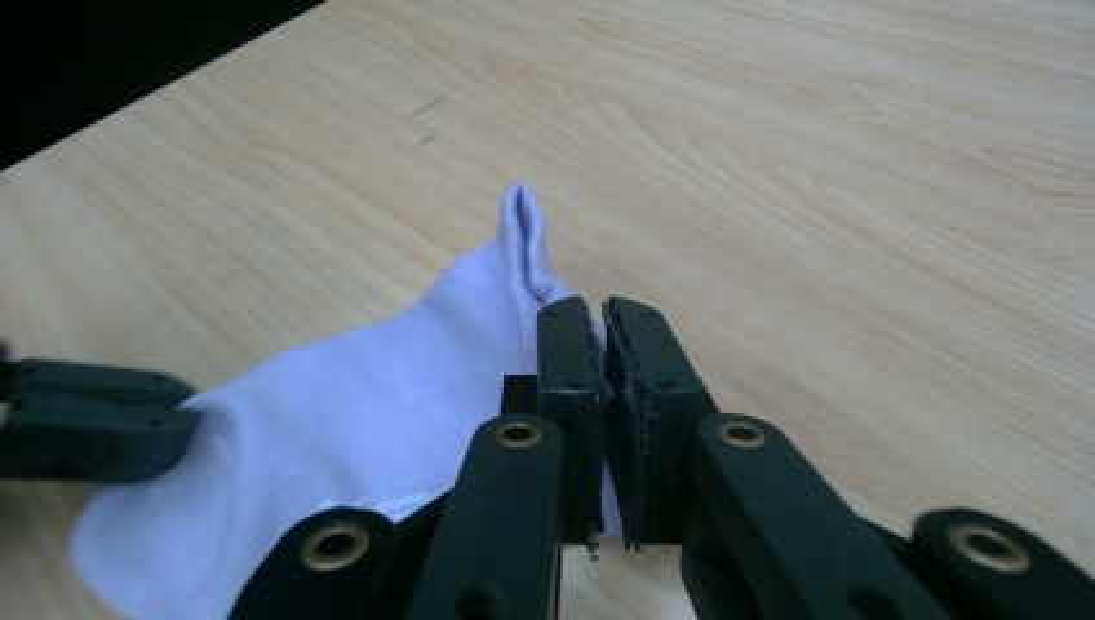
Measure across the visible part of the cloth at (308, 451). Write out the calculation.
Physical size ~ 14.2 cm
Edges: (97, 591), (562, 284)
Apparent size = sqrt((562 - 97)**2 + (591 - 284)**2) = 557 px
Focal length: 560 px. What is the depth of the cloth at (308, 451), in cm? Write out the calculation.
Distance = focal length * physical size / apparent size = 560 * 14.2 / 557 = 14.3 cm
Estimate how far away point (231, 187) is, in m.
0.243
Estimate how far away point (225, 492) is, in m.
0.150
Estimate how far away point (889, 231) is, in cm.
18.5
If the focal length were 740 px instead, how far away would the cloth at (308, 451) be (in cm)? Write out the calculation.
Distance = focal length * physical size / apparent size = 740 * 14.2 / 557 = 18.9 cm
